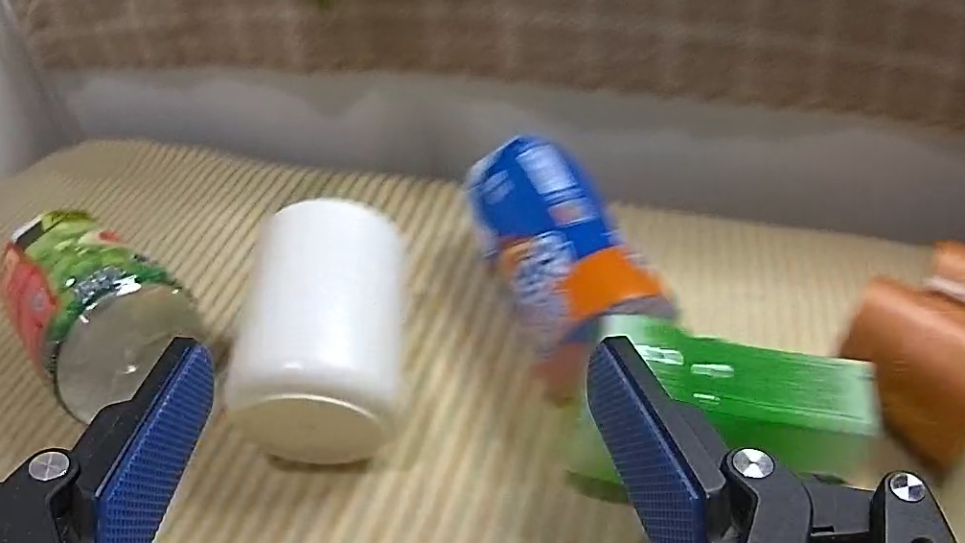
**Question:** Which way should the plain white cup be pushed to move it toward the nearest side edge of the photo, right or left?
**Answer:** Left.

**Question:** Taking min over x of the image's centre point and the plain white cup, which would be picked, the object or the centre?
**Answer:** The object.

